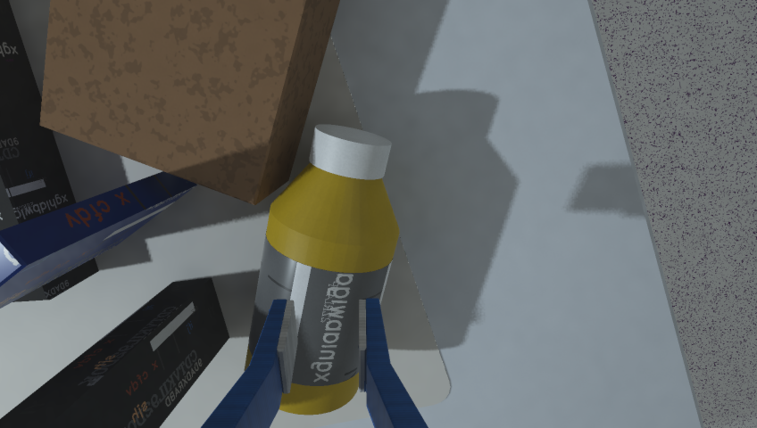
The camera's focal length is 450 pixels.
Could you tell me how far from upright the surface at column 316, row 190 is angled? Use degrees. Around 52 degrees
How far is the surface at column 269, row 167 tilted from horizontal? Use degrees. Around 89 degrees
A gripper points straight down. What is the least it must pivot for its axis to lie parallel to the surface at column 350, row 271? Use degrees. Around 63 degrees
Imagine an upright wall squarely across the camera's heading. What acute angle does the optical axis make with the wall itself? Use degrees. Around 19 degrees
